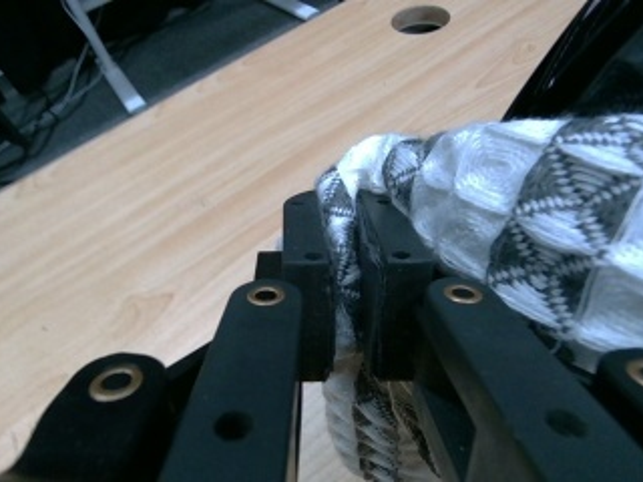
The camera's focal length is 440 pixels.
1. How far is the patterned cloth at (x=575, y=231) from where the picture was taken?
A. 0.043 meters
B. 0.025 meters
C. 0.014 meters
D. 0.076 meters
D. 0.076 meters
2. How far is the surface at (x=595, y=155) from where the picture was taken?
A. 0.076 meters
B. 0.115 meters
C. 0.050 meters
A. 0.076 meters
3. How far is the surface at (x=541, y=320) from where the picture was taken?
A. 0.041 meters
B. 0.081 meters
B. 0.081 meters
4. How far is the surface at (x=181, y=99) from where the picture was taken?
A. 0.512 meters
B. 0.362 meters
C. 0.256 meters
B. 0.362 meters
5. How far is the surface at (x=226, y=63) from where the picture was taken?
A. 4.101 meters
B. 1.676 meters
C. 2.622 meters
B. 1.676 meters
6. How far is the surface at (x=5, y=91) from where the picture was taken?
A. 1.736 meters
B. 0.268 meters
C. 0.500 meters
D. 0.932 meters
A. 1.736 meters
